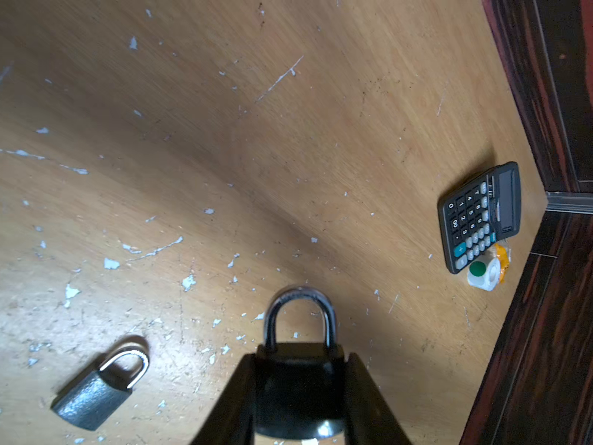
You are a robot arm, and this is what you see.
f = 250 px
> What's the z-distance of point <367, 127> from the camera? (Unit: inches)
10.4
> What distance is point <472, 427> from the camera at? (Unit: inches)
21.0
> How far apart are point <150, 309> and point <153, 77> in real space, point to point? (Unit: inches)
5.8
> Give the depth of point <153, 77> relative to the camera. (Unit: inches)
6.5
